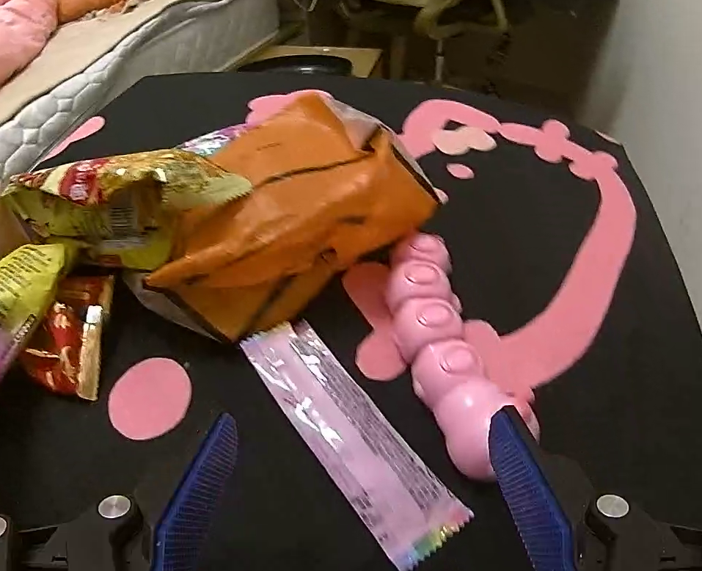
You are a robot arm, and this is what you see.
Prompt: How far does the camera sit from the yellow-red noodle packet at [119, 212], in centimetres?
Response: 18.8 centimetres.

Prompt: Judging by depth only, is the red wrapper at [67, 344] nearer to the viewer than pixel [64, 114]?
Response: Yes.

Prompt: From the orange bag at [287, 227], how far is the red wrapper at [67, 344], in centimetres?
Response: 12.3 centimetres.

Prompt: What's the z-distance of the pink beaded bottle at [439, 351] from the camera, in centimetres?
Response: 18.8 centimetres.

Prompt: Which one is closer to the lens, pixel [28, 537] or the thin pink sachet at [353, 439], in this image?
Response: Pixel [28, 537].

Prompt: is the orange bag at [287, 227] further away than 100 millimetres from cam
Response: Yes.

